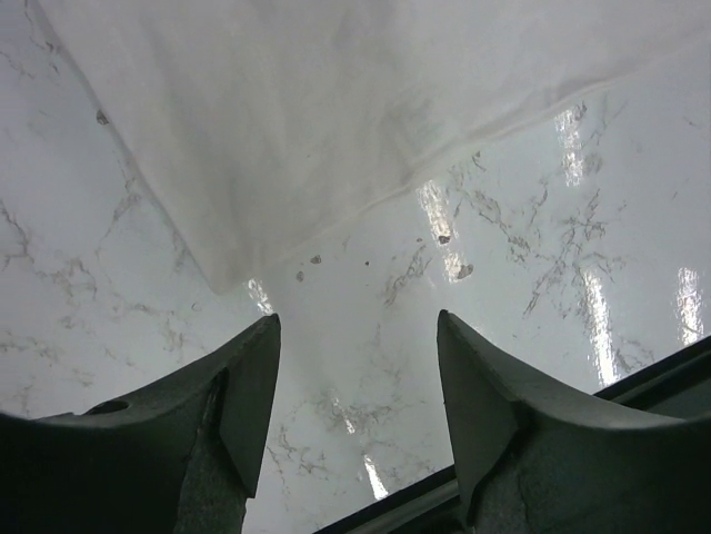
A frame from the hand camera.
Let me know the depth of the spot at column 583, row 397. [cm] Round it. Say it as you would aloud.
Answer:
eight centimetres
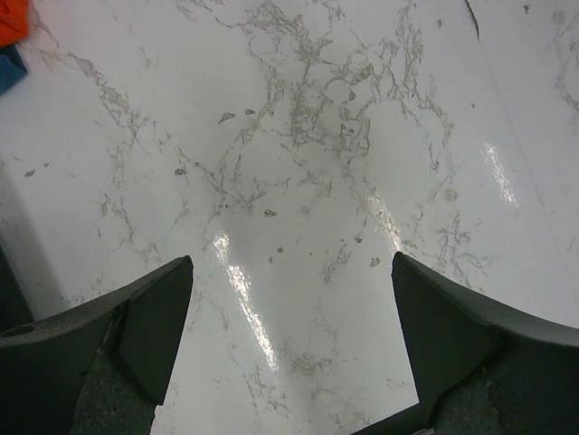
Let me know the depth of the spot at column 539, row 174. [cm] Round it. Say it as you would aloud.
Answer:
thirty-three centimetres
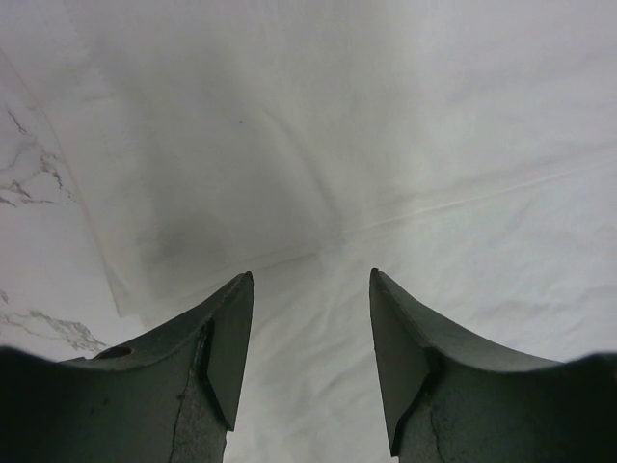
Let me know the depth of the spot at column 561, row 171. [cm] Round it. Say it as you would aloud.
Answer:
eighteen centimetres
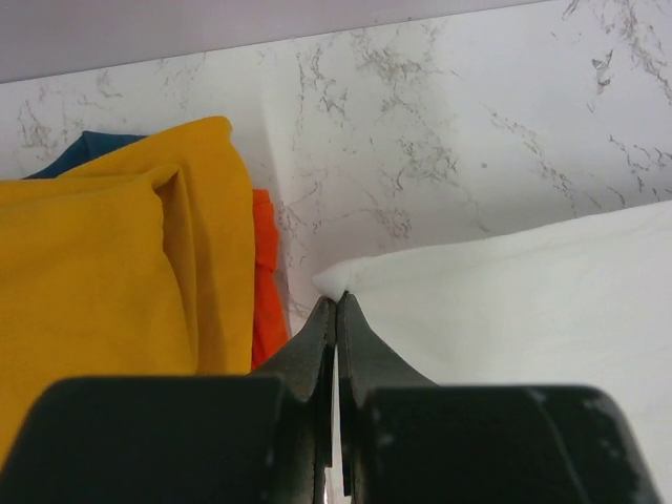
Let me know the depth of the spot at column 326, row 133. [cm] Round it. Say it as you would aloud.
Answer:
twenty-six centimetres
